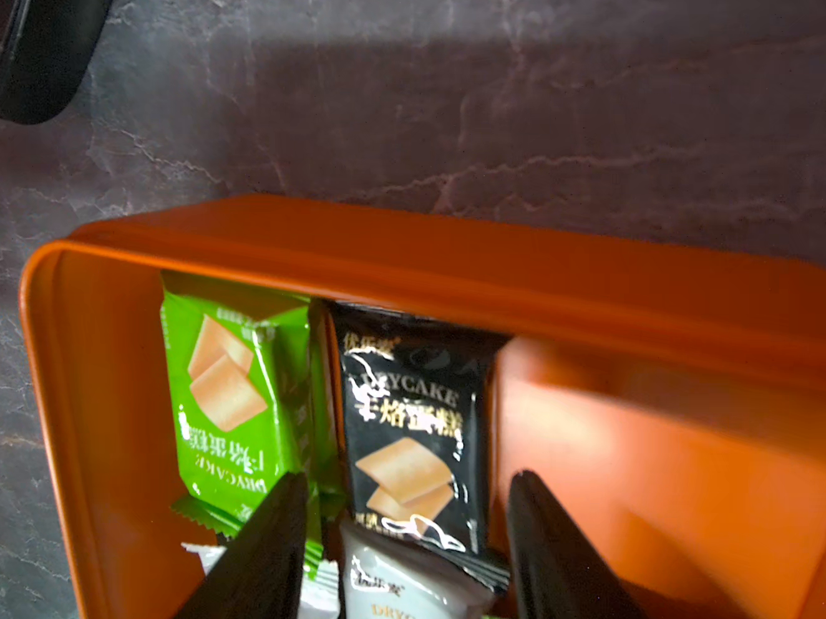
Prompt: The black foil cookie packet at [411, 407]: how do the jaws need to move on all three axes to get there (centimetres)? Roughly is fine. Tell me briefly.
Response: 0 centimetres right, 0 centimetres up and 2 centimetres forward, gripper frame.

